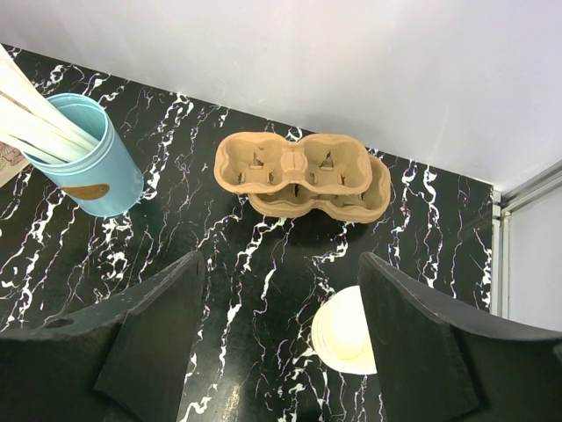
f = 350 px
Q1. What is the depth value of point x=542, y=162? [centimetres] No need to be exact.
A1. approximately 55 centimetres

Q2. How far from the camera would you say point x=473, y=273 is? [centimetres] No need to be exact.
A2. approximately 56 centimetres

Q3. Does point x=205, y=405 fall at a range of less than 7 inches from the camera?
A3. no

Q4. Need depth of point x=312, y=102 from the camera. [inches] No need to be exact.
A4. approximately 22 inches

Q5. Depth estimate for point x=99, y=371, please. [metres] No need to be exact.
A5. approximately 0.07 metres

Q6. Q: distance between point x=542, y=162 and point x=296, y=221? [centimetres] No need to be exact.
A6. approximately 41 centimetres

